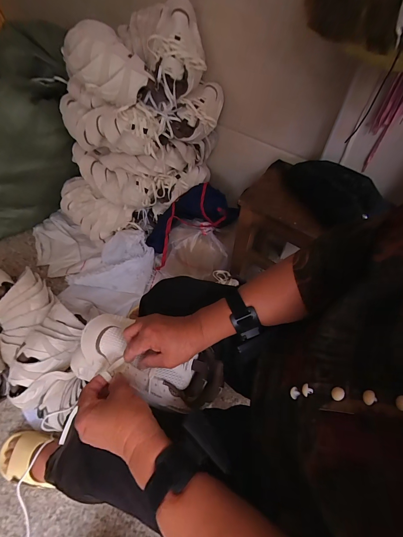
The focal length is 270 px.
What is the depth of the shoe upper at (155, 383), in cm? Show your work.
Edge pixels: (80, 338), (221, 391)
True size ≈ 23.5 cm
Apparent size = √((221 − 80)² + (391 − 338)²) = 151 px
Distance = focal length × true size / apparent size = 270 × 23.5 / 151 = 42.0 cm
